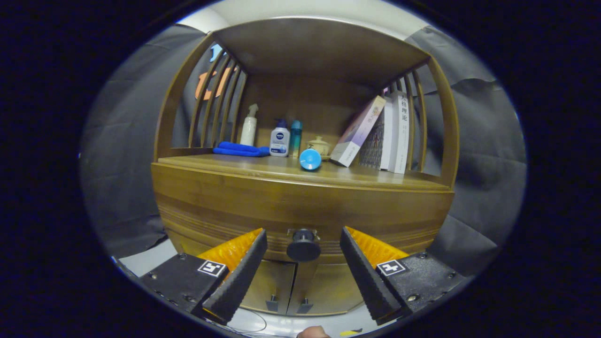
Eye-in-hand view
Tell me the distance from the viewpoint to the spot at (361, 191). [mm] 164
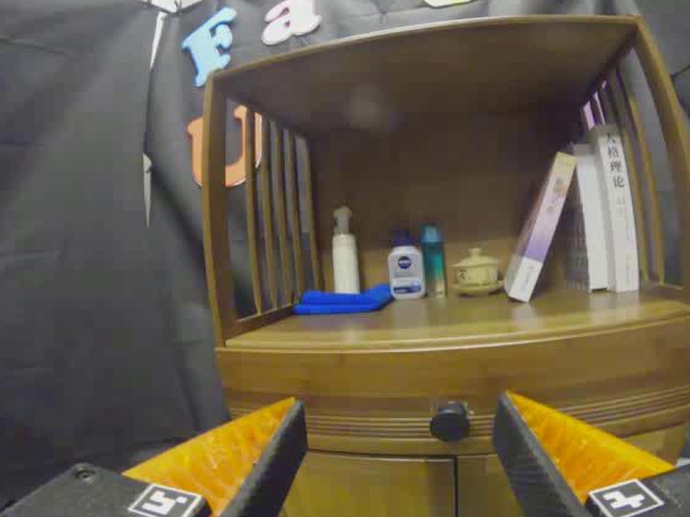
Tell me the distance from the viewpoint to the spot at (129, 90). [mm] 1154
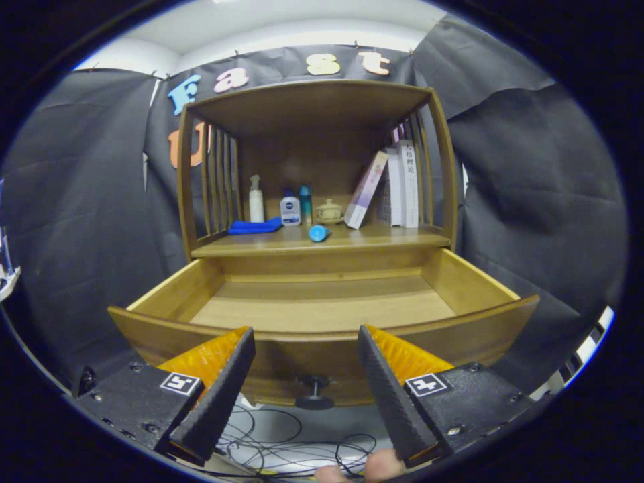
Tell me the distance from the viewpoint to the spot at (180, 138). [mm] 337
